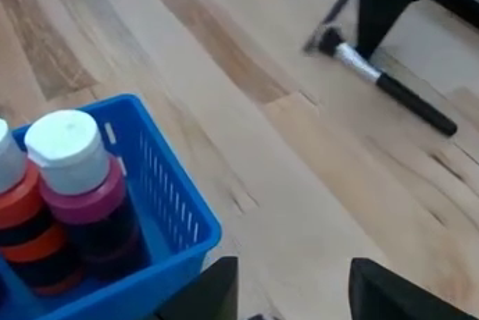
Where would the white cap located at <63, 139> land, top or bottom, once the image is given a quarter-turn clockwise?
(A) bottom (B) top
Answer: (B)
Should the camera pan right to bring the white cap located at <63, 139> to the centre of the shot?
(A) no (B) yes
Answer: (A)
